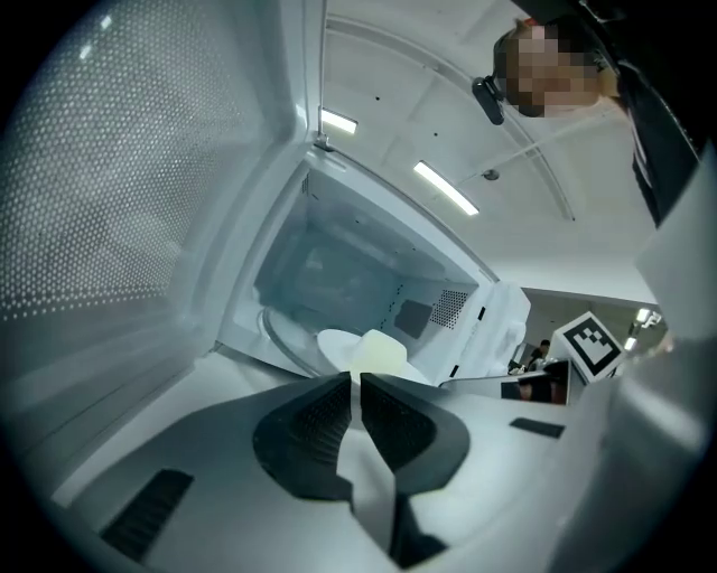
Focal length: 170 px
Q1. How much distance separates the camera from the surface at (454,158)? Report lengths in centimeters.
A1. 239.1 centimeters

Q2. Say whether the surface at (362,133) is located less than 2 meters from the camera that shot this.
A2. No

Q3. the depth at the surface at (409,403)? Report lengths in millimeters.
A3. 64 millimeters

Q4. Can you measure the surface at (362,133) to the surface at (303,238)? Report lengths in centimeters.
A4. 386.0 centimeters

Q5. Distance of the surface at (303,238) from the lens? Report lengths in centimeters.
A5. 37.9 centimeters

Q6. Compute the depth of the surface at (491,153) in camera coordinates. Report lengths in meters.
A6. 1.881 meters

